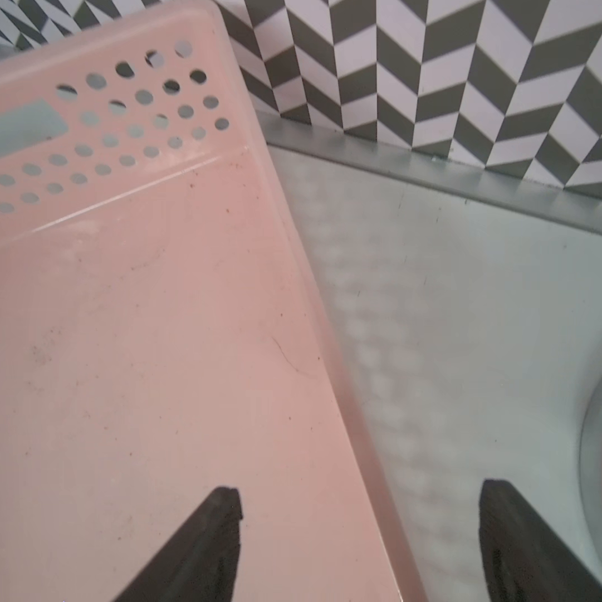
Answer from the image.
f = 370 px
From this vantage point, how far off is the pink basket at (50, 324)?
a: 113 millimeters
b: 804 millimeters
c: 418 millimeters
d: 217 millimeters

d

I'm aiming for the pink basket at (50, 324): left or right from here?
a: right
b: left

b

